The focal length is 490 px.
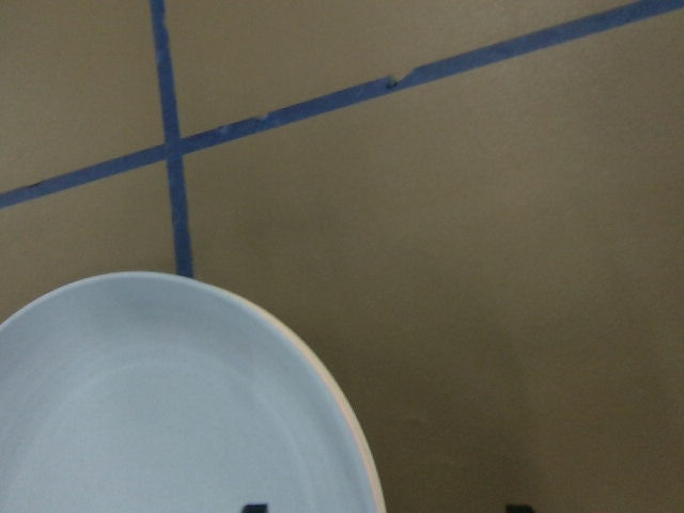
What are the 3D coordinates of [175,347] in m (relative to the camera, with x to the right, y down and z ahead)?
(-0.079, 0.044, 0.234)

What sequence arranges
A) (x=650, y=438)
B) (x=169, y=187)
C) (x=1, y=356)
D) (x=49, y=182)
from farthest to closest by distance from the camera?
(x=49, y=182) → (x=169, y=187) → (x=1, y=356) → (x=650, y=438)

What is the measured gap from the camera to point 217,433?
0.740ft

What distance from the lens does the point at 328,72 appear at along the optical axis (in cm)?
26.9

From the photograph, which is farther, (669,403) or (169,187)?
(169,187)

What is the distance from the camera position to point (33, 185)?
0.304 metres

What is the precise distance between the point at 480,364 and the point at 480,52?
0.506 feet

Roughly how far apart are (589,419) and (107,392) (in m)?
0.222

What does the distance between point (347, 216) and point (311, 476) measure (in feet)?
0.399

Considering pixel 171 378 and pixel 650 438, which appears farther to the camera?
pixel 171 378

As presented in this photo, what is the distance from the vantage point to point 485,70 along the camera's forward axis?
24.8cm

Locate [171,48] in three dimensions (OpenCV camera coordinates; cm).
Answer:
(-10.3, -12.4, 29.8)

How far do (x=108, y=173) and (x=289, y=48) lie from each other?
0.421 ft

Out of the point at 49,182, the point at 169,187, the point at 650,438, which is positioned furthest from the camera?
the point at 49,182

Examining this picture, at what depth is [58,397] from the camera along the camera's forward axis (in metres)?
0.244

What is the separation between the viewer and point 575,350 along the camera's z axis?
0.215 metres

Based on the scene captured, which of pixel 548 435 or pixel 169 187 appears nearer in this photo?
pixel 548 435

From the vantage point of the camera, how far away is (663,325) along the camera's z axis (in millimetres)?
209

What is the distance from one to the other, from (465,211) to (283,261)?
0.094m

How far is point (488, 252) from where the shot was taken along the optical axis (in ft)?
0.758

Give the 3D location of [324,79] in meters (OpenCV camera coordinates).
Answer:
(-0.010, -0.095, 0.269)

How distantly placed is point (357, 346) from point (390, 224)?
0.062 meters

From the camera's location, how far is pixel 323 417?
0.664 ft
